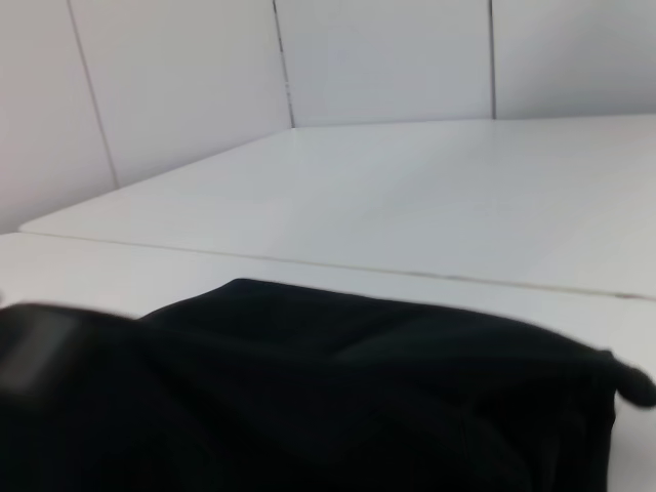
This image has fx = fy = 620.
Checking point 603,466 against the white table at 432,196, the farther from the camera turns out to be the white table at 432,196.
The pale panelled wall at 174,73 sits 39.5 inches from the camera.
Looking through the camera, point 621,254 is about 17.3 inches away.
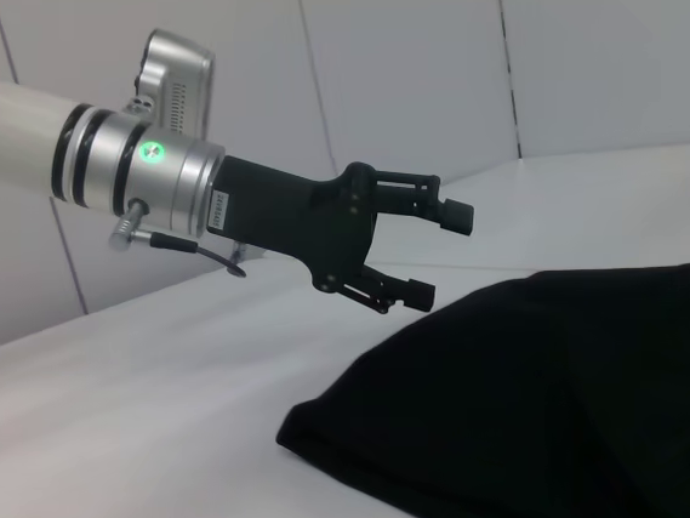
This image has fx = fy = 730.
Checking the shirt at 547,402 against point 387,50, the farther from the camera turns out to be point 387,50.
Point 468,141 sits 48.7 inches from the camera.
Looking through the camera, point 588,57 is about 45.4 inches away.
